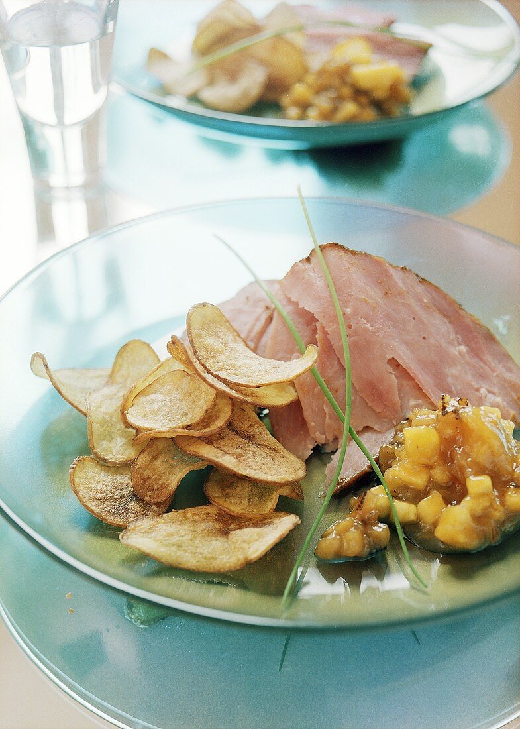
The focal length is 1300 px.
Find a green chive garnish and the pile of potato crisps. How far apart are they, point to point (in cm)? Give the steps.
Green chive garnish: pixel (334, 407), depth: about 53.3 cm
Pile of potato crisps: pixel (183, 441), depth: about 53.1 cm
Difference in the image plane: about 6.3 cm
Depth difference = 53.3 - 53.1 = 0.2 cm
Total distance = sqrt(difference in the image plane^2 + depth difference^2) = sqrt(6.3^2 + 0.2^2) = 6.3 cm
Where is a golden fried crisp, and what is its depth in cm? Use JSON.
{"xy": [207, 537], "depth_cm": 49.9}
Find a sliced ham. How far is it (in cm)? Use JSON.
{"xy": [375, 40], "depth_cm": 87.2}
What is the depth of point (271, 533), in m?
0.49
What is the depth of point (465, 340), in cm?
60.1
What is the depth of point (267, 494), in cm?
52.1
